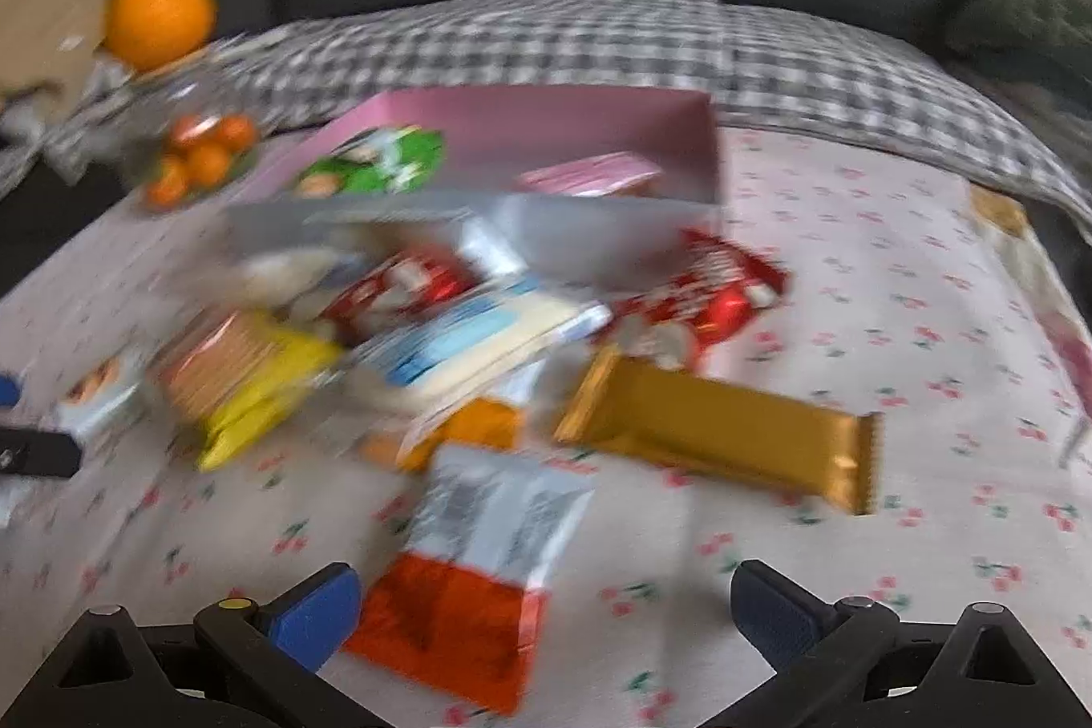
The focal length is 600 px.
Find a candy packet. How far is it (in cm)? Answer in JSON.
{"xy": [455, 612], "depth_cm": 14.3}
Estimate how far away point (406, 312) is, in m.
0.189
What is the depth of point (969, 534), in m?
0.155
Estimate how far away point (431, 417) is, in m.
0.170
